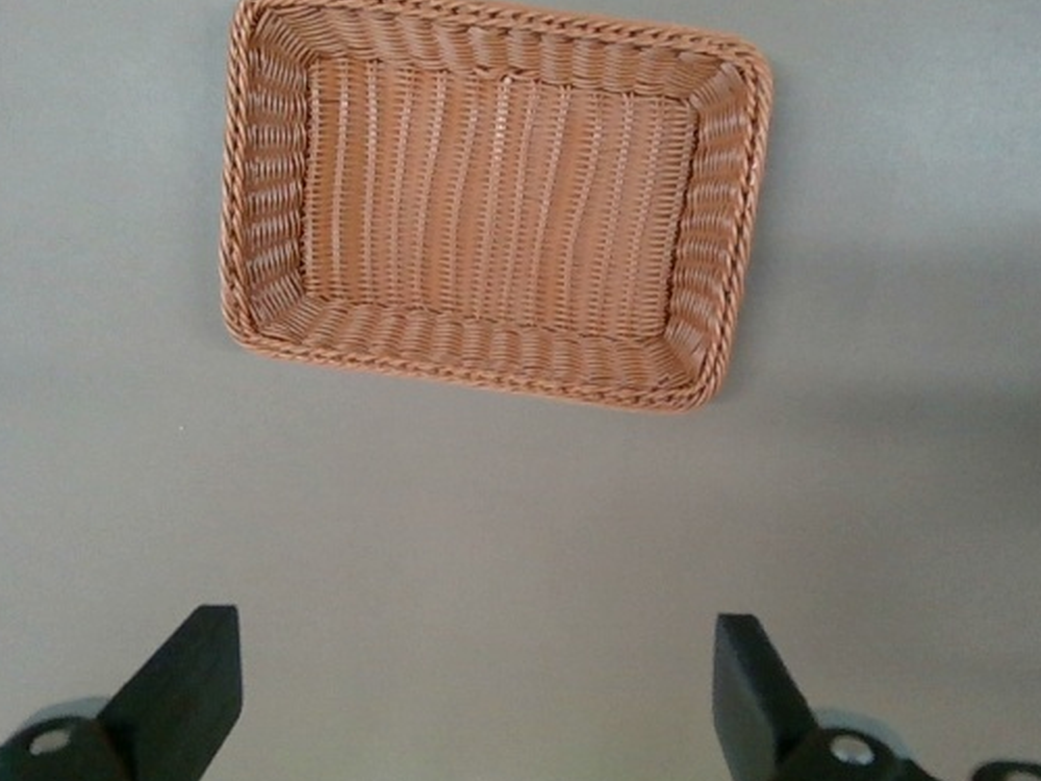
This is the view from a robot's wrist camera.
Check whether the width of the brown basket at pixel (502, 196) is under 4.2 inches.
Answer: No.
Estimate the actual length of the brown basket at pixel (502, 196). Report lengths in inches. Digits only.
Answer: 13.3
